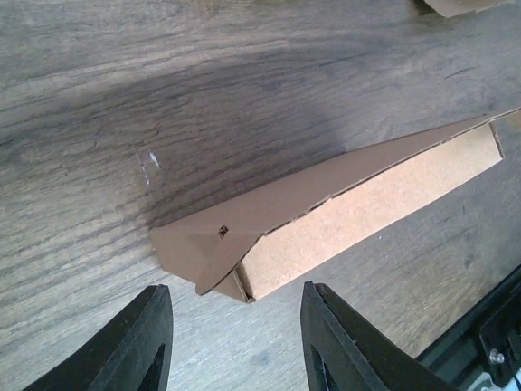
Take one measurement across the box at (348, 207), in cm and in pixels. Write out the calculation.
Real size ≈ 21.5 cm
Opposite edges: (178, 275), (499, 148)
Apparent size = √((499 - 178)² + (275 - 148)²) = 345 px
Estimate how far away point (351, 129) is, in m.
0.348
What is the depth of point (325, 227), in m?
0.150
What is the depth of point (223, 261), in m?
0.122
